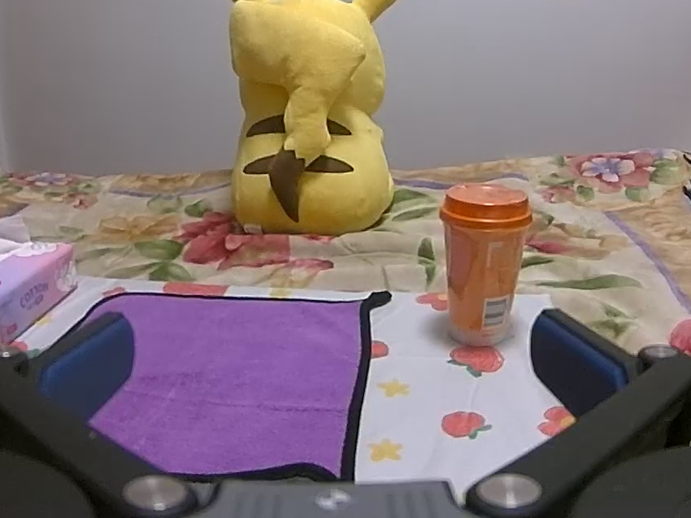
Query: For the yellow plush toy to have a smaller x coordinate than the orange cup, which way must the x-axis increase across the image: right or left? Return JSON.
Result: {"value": "right"}
Query: A bar sliding in from the left side of the image would reach which one last, the orange cup or the yellow plush toy? Return JSON.
Result: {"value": "the orange cup"}
Query: Would the lens need a longer focus distance for the orange cup than for the yellow plush toy? Return JSON.
Result: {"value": "no"}
